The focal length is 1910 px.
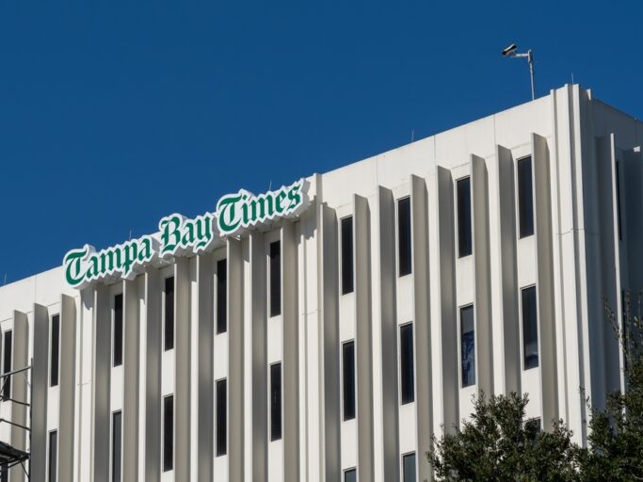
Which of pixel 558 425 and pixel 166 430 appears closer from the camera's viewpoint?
pixel 558 425

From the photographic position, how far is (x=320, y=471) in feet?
189

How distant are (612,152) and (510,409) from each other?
13.5 m

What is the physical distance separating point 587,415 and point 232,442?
13.9m

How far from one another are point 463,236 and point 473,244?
0.95 metres

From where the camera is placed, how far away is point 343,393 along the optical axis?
5769cm

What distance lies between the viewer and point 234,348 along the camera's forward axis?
200ft

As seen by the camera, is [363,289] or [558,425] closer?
[558,425]

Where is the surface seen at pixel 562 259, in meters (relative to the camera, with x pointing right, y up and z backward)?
(6.69, -0.51, -53.08)

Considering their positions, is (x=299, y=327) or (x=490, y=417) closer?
(x=490, y=417)

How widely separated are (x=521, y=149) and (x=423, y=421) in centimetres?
832

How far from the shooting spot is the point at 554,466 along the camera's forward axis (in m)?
41.3

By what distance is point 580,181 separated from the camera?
53266mm

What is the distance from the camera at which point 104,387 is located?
65.4 m

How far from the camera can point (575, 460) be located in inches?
1618

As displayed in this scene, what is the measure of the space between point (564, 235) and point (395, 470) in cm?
865

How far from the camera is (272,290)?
61.0 m

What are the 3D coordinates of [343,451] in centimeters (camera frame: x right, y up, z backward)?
(65, -632, -5741)

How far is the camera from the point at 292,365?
5956cm

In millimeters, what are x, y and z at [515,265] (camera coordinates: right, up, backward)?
(5513, -709, -54325)

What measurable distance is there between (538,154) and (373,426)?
31.3 ft
